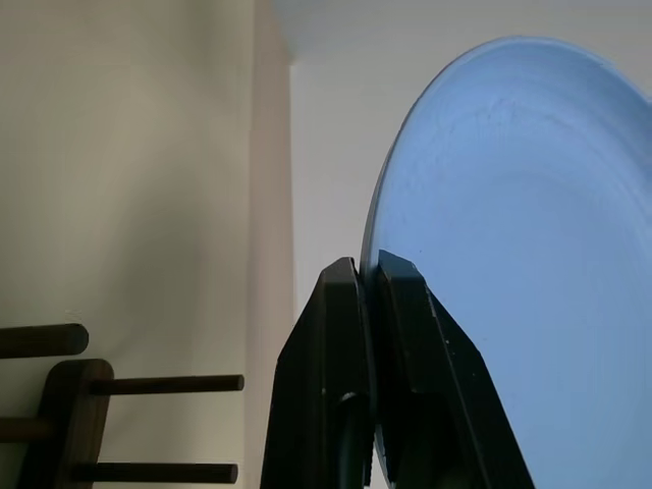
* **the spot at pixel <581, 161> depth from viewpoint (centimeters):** 16.3
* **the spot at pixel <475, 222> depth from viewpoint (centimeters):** 13.4
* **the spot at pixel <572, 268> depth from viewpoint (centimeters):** 15.4
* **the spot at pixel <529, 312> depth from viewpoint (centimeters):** 13.9
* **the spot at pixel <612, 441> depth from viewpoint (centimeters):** 14.3
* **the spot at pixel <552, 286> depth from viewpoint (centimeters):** 14.7
